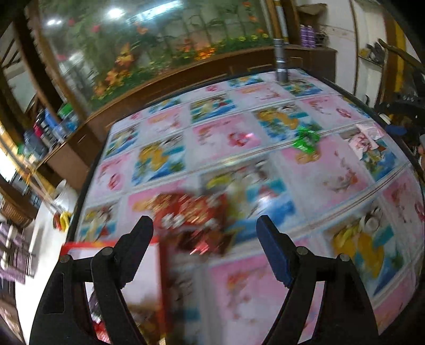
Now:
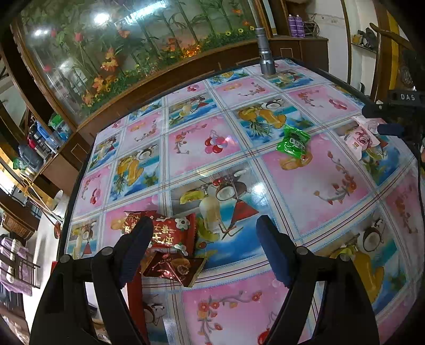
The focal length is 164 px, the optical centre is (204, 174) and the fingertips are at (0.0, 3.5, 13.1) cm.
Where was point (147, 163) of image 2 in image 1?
[172, 152]
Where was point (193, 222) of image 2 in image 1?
[224, 202]
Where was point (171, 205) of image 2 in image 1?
[200, 188]
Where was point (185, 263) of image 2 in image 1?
[216, 238]
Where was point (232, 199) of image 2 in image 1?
[255, 184]
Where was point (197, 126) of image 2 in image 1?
[220, 122]
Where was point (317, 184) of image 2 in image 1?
[325, 176]
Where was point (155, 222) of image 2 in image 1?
[184, 203]
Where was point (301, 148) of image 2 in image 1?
[312, 147]
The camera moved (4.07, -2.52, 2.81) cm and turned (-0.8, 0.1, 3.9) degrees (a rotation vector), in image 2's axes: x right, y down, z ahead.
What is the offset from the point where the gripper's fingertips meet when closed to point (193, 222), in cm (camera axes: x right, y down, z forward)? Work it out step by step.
Same point in image 1: (224, 202)
Lens distortion: small
Without the rotation = (224, 202) rotated by (0.8, -0.1, -3.9) degrees = (225, 198)
Disparity in x = 225 - 193 = 32 px
Pixels from centre = 225 - 204 = 21 px
Depth = (focal length × move right - pixels from centre × move ahead) / disparity = (164 × 4.07 - 21 × 2.81) / 32 = (667.48 - 59.01) / 32 = 608.47 / 32 = 19.0 cm
Right of the camera ≈ -1.3 cm
Down from the camera ≈ 5.8 cm
Offset = (right, down, depth) - fingertips = (-1.3, 5.8, 19.0) - (0.0, 3.5, 13.1) = (-1.3, 2.3, 5.9) cm
Would the fingertips close on that exact spot? no
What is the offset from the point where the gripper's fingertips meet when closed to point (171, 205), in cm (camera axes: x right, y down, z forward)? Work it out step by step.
Same point in image 1: (200, 188)
Lens distortion: small
Without the rotation = (200, 188) rotated by (0.8, -0.1, -3.9) degrees = (201, 186)
Disparity in x = 201 - 171 = 30 px
Pixels from centre = 201 - 204 = -3 px
Depth = (focal length × move right - pixels from centre × move ahead) / disparity = (164 × 4.07 - (-3) × 2.81) / 30 = (667.48 - (-8.43)) / 30 = 675.91 / 30 = 22.5 cm
Right of the camera ≈ -4.7 cm
Down from the camera ≈ 4.4 cm
Offset = (right, down, depth) - fingertips = (-4.7, 4.4, 22.5) - (0.0, 3.5, 13.1) = (-4.7, 0.9, 9.4) cm
Would the fingertips close on that exact spot? no
